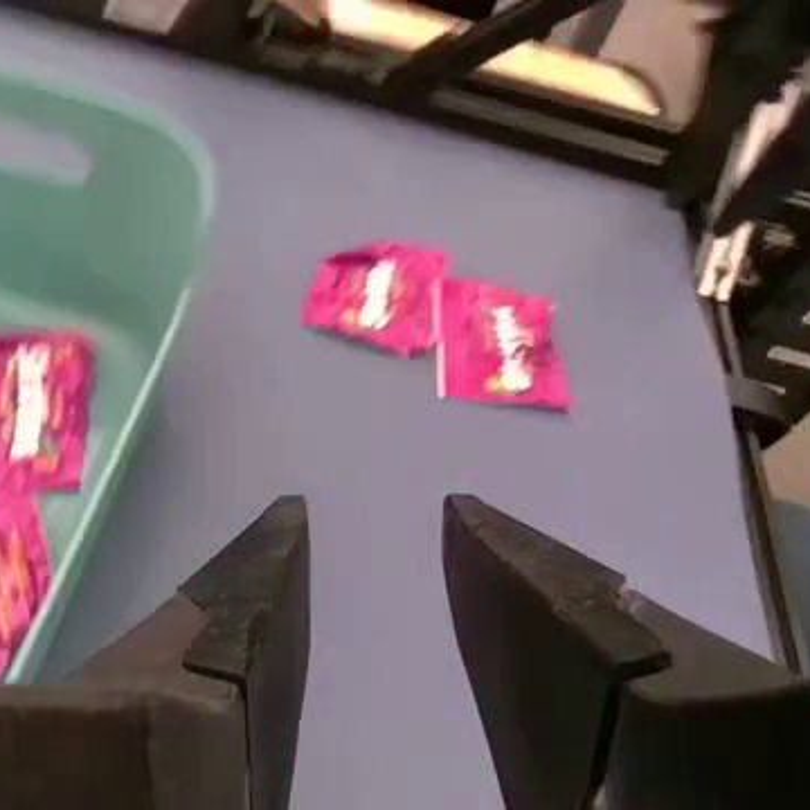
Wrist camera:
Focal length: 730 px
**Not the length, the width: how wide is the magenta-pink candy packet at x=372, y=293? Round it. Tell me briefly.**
Maybe 0.07 metres.

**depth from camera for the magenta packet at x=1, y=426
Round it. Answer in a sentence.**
Its depth is about 0.32 metres.

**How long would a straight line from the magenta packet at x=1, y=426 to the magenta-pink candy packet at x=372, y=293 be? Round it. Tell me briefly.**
Around 0.21 metres.

